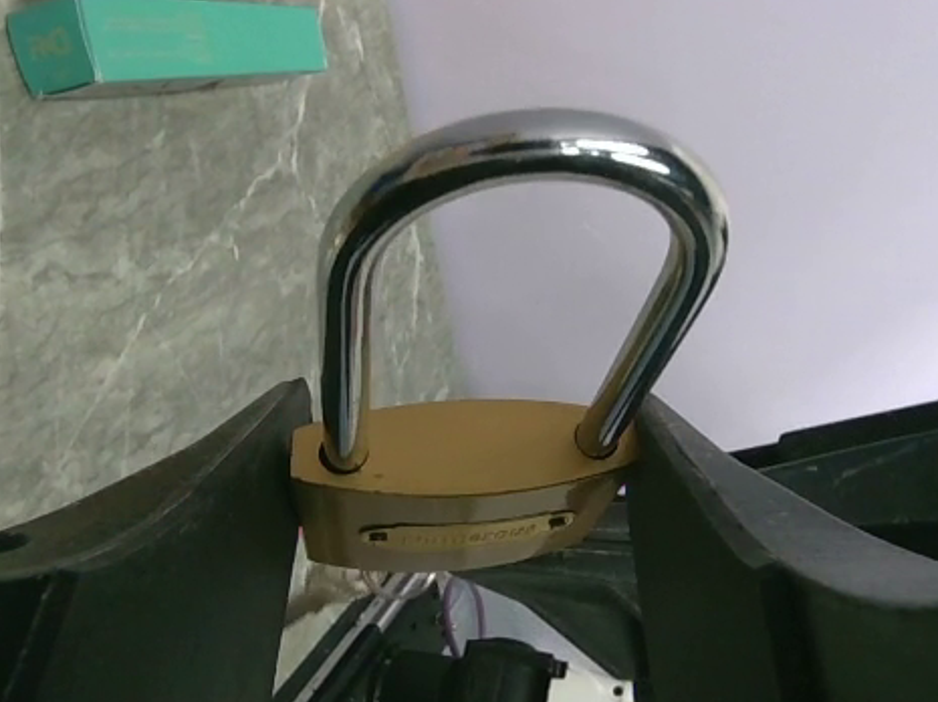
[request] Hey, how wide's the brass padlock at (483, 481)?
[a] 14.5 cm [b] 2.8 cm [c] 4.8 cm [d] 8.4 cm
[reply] c
